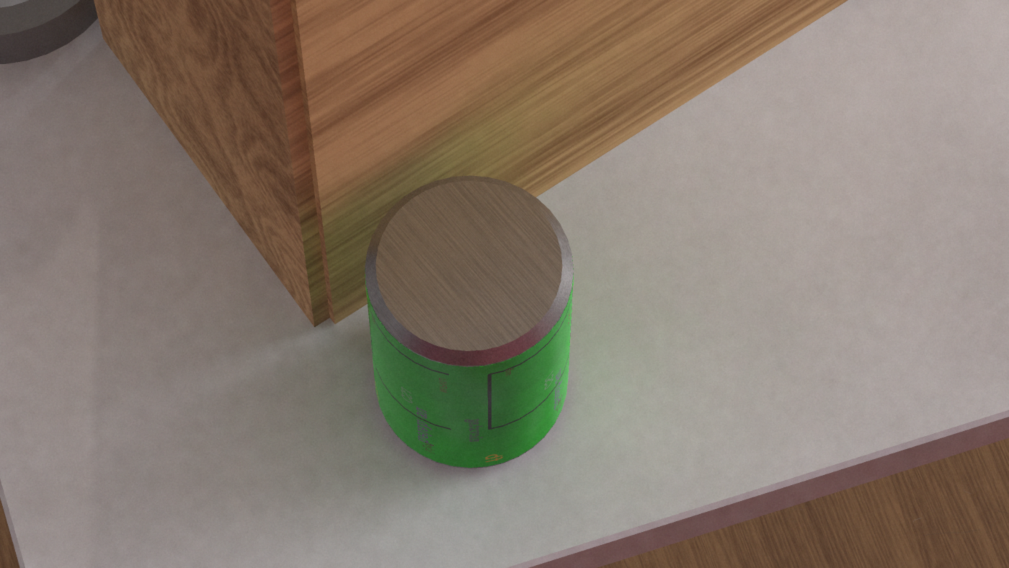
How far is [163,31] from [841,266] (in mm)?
282

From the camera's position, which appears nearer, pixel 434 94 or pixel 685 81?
pixel 434 94

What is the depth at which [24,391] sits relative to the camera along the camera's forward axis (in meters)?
1.205

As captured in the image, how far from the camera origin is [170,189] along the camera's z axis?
1.240 metres

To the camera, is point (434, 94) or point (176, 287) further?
point (176, 287)

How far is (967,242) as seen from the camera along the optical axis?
48.46 inches

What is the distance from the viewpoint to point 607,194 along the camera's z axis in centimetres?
123.9

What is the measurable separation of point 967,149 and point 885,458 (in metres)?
0.135

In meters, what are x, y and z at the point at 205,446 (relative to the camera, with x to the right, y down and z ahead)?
(-0.114, 0.062, 1.196)

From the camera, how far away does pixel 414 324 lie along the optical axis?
1097mm

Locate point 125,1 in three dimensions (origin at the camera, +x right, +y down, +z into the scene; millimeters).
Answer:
(-143, -107, 1184)

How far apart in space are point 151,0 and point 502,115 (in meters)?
0.135

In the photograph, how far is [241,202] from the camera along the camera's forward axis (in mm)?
1204

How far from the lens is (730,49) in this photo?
4.065 feet

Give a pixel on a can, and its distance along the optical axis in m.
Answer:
(470,320), 1.097 m

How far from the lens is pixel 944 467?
2.024 metres

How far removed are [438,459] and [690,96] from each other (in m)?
0.186

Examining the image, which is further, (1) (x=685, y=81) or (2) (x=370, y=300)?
(1) (x=685, y=81)
